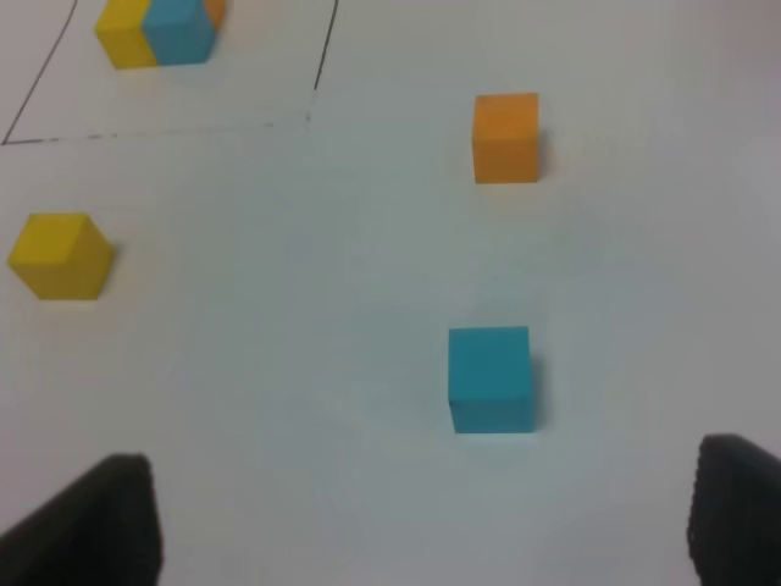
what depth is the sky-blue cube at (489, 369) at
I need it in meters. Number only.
0.360
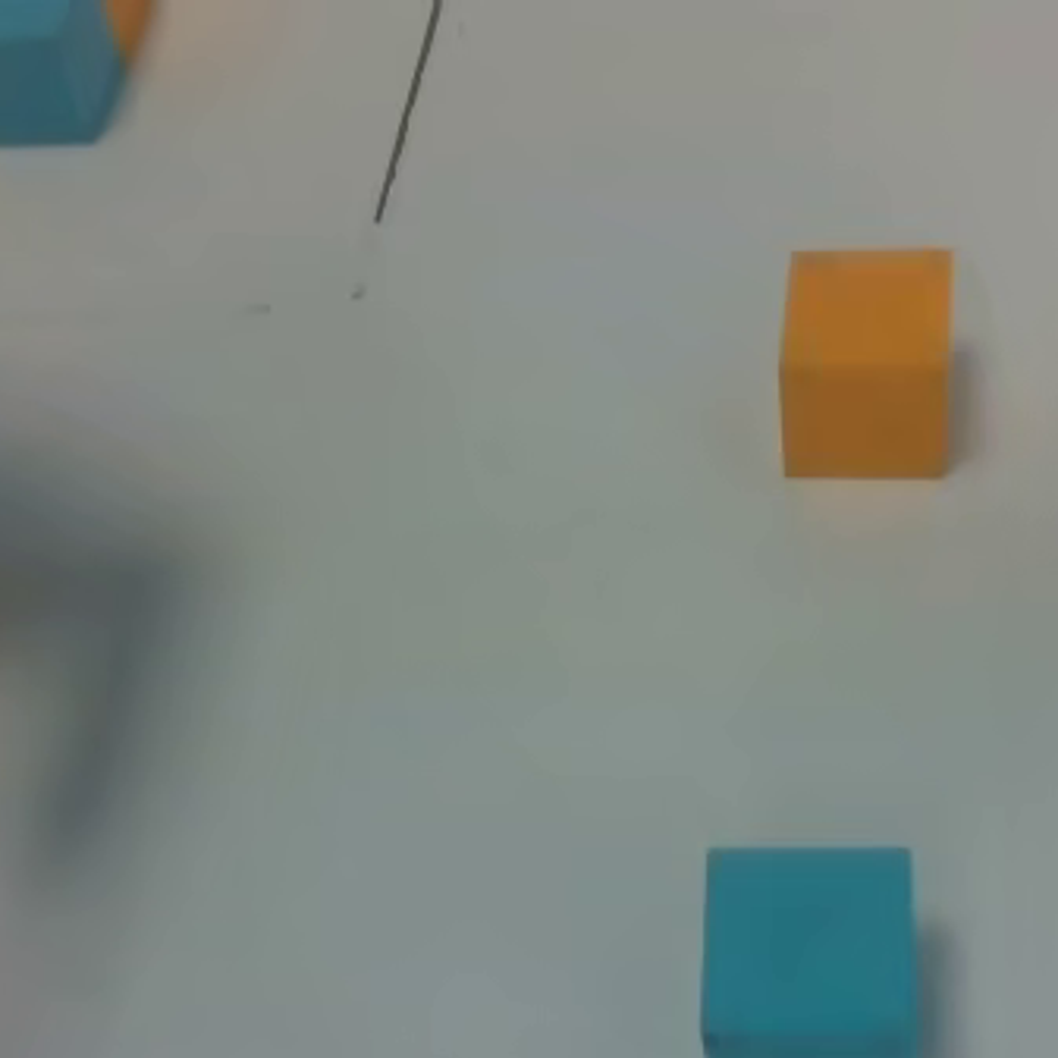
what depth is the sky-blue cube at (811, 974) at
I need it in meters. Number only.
0.358
